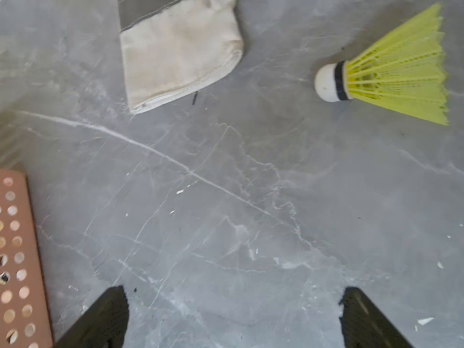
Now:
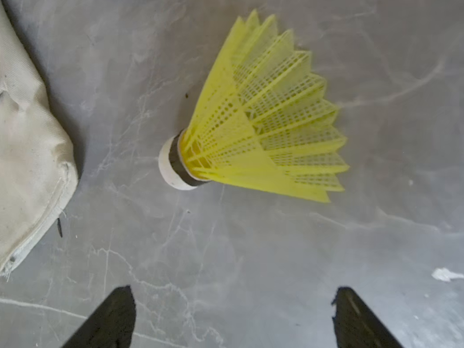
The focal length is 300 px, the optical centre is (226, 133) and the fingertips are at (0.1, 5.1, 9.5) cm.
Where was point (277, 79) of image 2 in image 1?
[418, 60]
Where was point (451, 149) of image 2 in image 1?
out of view
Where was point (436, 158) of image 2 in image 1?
out of view
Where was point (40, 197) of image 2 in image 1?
[196, 70]
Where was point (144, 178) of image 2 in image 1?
[283, 88]
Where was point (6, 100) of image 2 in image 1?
out of view
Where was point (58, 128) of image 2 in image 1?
[237, 30]
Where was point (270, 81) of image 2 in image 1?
[414, 58]
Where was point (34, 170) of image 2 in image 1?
[201, 50]
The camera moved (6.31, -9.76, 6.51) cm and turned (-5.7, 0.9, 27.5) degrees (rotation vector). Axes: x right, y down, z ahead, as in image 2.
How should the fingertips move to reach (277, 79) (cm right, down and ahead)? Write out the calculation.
Match in image 1: (418, 60)
Lens distortion: small
Without the rotation = (418, 60) rotated by (5.7, -0.9, -27.5) degrees = (356, -54)
Disparity in y = -54 - 79 = -133 px
Pixels from centre = -54 - 133 = -187 px
Depth = (focal length · move down - pixels from centre · move ahead) / disparity = (300 · (-9.76) - (-187) · 6.51) / (-133) = (-2928 - (-1217.37)) / (-133) = -1710.63 / (-133) = 12.9 cm
Right of the camera = (x - centre x) · depth / focal length = (277 - 226) · 12.9 / 300 = 2.2 cm
Down from the camera = (y - centre y) · depth / focal length = (79 - 133) · 12.9 / 300 = -2.3 cm
Offset = (right, down, depth) - fingertips = (2.2, -2.3, 12.9) - (0.1, 5.1, 9.5) = (2.1, -7.4, 3.4) cm
Would closing now pinch that exact spot? no
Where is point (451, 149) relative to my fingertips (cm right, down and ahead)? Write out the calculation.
Match in image 1: out of view, so can't triangulate
Depth by eye ≈ 11.4 cm
Right of the camera = (x - centre x) · depth / focal length = (451 - 226) · 11.4 / 300 = 8.6 cm
Down from the camera = (y - centre y) · depth / focal length = (149 - 133) · 11.4 / 300 = 0.6 cm
Offset = (right, down, depth) - fingertips = (8.6, 0.6, 11.4) - (0.1, 5.1, 9.5) = (8.5, -4.5, 1.9) cm
Would closing now pinch that exact spot? no
